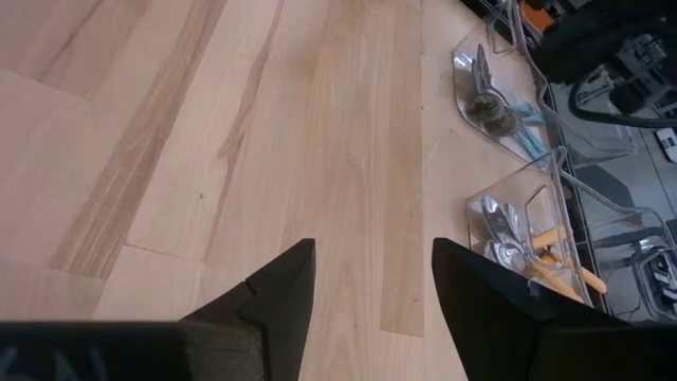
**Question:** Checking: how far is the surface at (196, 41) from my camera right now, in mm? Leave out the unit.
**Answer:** 266

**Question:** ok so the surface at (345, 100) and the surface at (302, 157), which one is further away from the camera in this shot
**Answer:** surface at (345, 100)

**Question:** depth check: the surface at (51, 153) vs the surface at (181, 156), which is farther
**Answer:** surface at (181, 156)

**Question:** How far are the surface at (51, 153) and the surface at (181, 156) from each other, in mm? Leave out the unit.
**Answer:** 67

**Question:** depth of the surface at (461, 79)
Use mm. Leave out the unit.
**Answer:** 484

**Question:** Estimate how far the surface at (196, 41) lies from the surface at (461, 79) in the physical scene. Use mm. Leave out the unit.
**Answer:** 361

